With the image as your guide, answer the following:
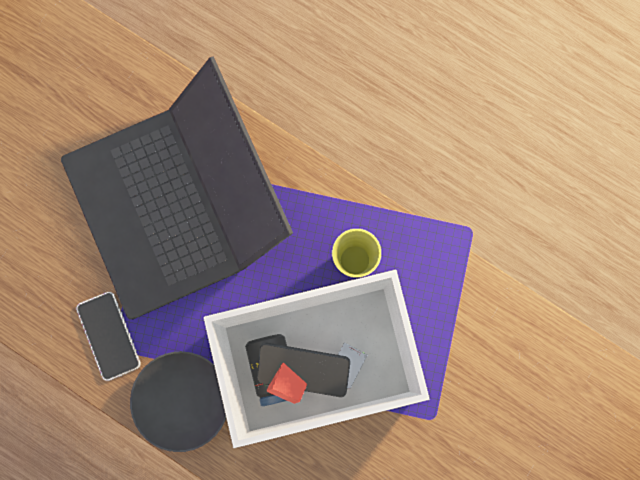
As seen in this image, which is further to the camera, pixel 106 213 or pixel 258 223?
pixel 106 213

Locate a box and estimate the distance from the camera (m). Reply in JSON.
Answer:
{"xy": [287, 385], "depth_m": 1.587}

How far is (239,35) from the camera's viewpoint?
2492 mm

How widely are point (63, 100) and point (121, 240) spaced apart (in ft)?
0.915

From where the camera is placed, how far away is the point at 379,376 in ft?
5.537

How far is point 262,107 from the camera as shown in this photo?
2.467m

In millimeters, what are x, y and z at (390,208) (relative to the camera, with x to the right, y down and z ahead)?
(124, -55, 1730)

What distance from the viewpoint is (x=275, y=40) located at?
8.168 feet

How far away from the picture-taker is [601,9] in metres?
2.495

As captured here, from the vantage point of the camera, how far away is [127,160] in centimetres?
173.1

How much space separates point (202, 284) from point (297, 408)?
0.269m

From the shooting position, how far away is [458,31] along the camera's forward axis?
2.490 meters

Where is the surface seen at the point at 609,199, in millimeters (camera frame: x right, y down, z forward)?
(715, -100, 2430)

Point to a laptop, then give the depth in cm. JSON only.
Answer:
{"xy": [177, 198], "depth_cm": 172.2}

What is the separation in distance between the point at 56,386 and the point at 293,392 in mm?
995

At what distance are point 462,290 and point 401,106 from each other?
866 millimetres

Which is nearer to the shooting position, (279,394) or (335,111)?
(279,394)

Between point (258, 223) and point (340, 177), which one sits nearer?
point (258, 223)

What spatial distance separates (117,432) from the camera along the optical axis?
7.751 ft
